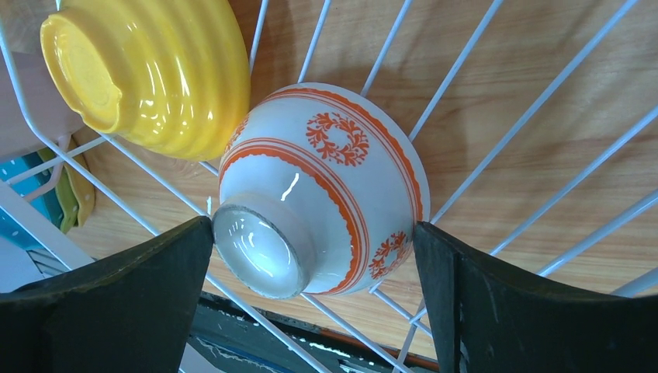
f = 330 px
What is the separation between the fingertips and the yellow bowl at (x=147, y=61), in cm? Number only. 10.3
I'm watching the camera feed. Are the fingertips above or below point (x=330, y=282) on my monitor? above
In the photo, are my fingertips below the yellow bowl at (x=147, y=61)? yes
